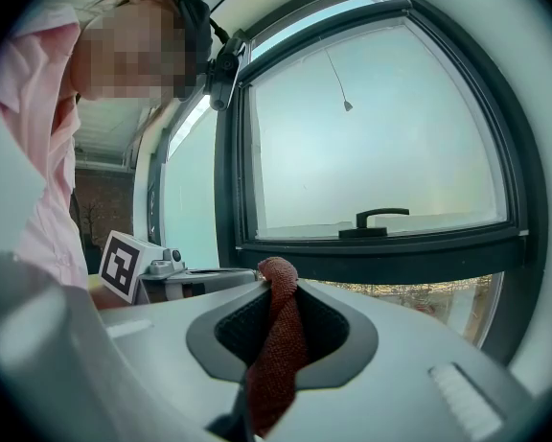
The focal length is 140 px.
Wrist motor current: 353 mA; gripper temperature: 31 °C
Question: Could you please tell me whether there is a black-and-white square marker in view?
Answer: Yes, there is.

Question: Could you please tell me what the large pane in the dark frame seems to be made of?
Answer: Frosted glass

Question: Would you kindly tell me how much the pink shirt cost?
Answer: I'm afraid the photo can't tell me what the shirt cost.

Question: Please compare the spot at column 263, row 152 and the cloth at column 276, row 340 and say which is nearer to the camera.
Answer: The cloth at column 276, row 340 is closest.

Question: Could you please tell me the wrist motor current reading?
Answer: 353 mA

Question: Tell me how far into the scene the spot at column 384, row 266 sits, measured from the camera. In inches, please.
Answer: Depth: 10.4 in.

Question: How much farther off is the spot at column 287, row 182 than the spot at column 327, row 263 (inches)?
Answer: It's 5.5 in deeper.

